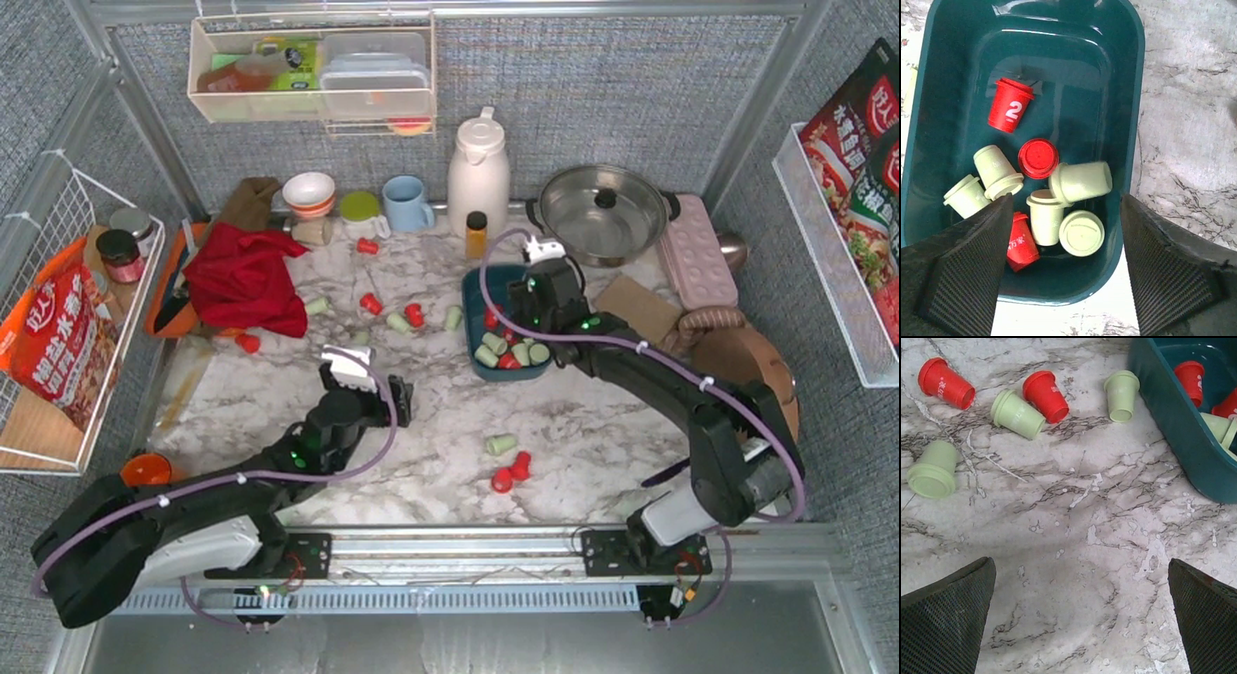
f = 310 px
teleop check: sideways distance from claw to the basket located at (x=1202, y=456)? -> For the basket located at (x=1202, y=456): 10.8 centimeters to the right.
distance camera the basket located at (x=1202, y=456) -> Roughly 26.4 centimeters.
